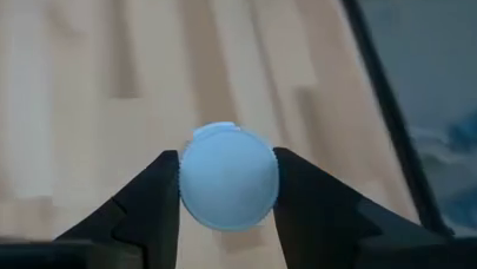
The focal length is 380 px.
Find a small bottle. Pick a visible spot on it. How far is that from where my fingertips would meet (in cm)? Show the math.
Where the fingertips would meet: at (222, 168), depth ≈ 11.0 cm
Small bottle: at (227, 178), depth ≈ 9.4 cm
Ahead = object depth − fingertip depth = 9.4 − 11.0 = -1.6 cm
Right of the fingertips ≈ 0.0 cm
Down from the fingertips ≈ 0.0 cm
Straight-line distance = √(ahead² + right² + down²) = √((-1.6)² + 0.0² + 0.0²) = 1.6 cm
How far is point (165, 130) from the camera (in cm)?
35.8
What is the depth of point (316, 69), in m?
0.389
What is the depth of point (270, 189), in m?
0.095
